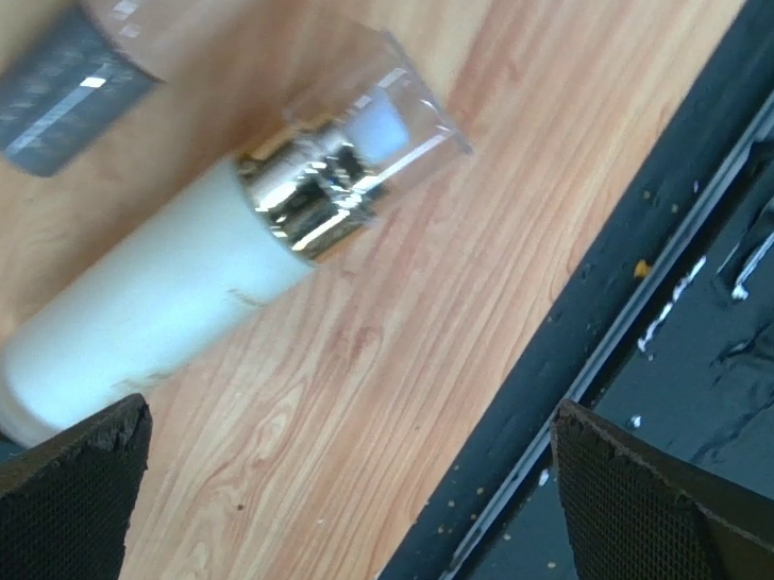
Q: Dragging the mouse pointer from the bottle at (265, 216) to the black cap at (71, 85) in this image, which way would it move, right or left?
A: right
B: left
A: B
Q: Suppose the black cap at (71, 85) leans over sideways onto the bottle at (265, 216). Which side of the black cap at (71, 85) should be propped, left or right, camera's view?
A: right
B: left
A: A
